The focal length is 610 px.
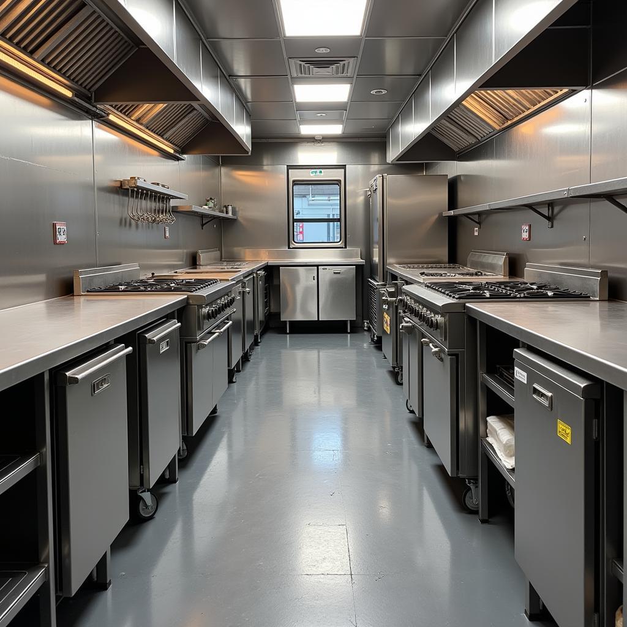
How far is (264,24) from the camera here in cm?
384

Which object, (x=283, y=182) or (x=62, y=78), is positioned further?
(x=283, y=182)

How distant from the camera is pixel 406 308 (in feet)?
12.7

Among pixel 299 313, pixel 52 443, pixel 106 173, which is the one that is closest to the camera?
pixel 52 443

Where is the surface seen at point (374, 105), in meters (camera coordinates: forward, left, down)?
(6.08, -0.61, -2.07)

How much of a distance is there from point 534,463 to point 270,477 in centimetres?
158

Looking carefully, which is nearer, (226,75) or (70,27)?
(70,27)

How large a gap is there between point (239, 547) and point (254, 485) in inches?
24.4

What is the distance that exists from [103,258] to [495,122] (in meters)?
2.88

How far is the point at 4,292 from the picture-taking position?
8.29 feet

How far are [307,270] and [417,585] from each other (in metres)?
6.08

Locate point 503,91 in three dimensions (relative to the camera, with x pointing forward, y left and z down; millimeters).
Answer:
(3916, -1217, -1421)

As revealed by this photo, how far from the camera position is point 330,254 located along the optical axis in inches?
333

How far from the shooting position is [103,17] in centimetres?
288

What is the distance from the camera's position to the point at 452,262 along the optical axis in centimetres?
656

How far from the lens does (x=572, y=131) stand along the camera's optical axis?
3.15m

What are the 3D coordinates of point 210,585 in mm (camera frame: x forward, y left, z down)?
(2014, 340, 894)

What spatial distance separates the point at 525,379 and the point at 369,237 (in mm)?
6513

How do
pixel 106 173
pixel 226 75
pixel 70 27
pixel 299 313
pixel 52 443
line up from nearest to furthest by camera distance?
pixel 52 443
pixel 70 27
pixel 106 173
pixel 226 75
pixel 299 313

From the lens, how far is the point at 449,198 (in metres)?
6.53

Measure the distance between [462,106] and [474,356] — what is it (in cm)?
266

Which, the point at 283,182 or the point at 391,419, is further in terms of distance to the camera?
the point at 283,182

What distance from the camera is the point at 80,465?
5.50ft
